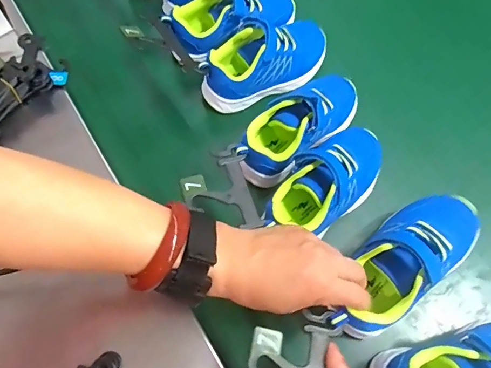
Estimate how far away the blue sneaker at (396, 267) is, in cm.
36.3
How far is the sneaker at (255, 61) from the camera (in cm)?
46.4
